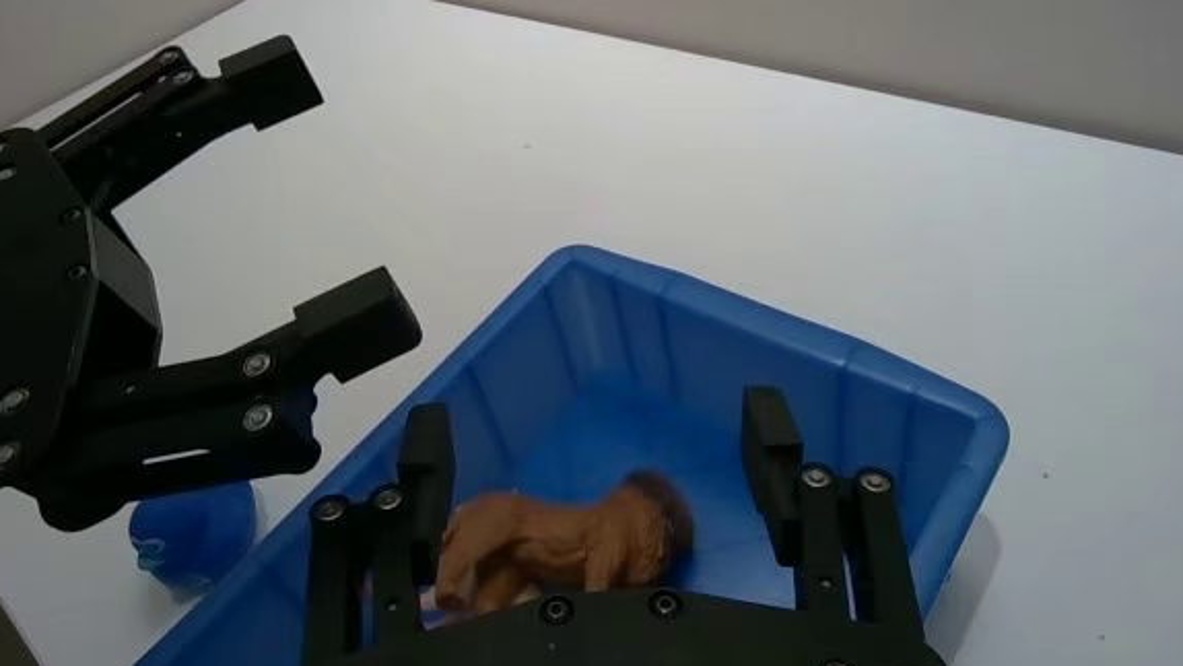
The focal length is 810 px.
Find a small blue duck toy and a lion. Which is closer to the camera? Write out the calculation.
Small blue duck toy: at (196, 530), depth ~ 31.6 cm
Lion: at (567, 535), depth ~ 27.1 cm
Comparison: 27.1 < 31.6
Closer to the camera: lion
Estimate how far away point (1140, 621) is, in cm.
25.9
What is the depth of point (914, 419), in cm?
26.3
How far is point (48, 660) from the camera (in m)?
0.324
